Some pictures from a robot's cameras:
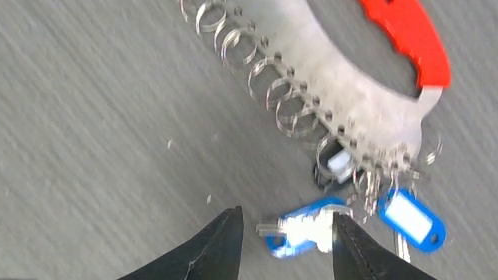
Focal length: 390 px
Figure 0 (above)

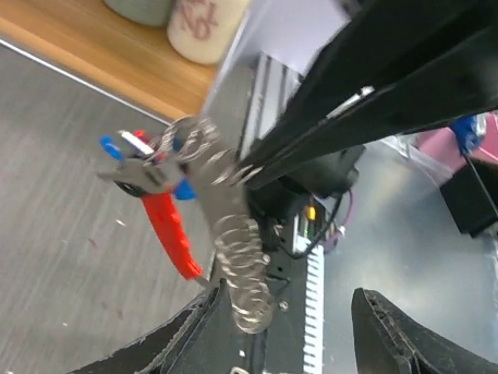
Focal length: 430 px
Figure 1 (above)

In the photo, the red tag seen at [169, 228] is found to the left of the gripper.
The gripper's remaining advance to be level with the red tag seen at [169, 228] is 94mm.
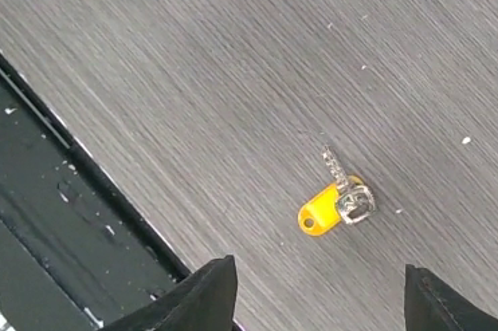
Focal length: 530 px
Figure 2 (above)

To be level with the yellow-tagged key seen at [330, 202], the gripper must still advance 139mm.
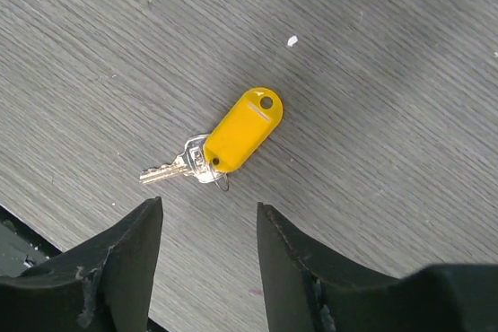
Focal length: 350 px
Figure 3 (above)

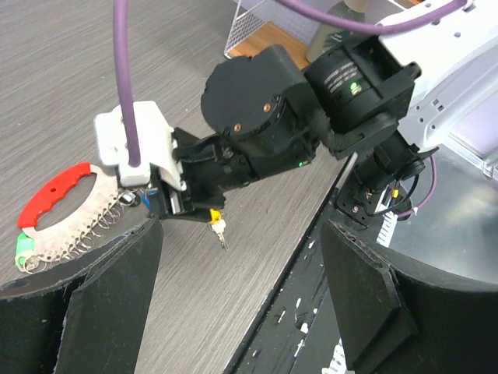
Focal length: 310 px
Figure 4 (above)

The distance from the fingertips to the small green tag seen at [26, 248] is 345mm.
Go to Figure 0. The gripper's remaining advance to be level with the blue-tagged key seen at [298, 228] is 31mm.
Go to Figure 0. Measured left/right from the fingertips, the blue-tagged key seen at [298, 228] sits 6mm to the right.
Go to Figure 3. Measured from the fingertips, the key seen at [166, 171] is 52mm away.
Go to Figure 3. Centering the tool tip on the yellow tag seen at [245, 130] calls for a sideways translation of 18mm to the right.
